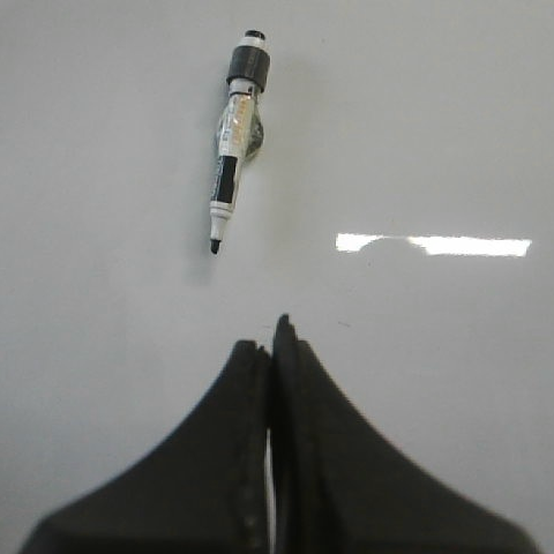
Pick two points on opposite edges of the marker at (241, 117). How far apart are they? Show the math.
Real span ≈ 11.1 cm
Edge pixels: (232, 213), (250, 30)
Span in pixels = √((250 − 232)² + (213 − 30)²) = 184 px
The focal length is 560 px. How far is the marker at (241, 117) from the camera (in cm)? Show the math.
Distance = focal length × real span ÷ span in pixels = 560 × 11.1 ÷ 184 = 33.8 cm
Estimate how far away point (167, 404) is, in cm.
35.4
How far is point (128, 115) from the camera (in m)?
0.37
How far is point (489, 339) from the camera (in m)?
0.35
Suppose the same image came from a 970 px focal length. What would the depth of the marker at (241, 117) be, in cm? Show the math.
Distance = focal length × real span ÷ span in pixels = 970 × 11.1 ÷ 184 = 58.5 cm
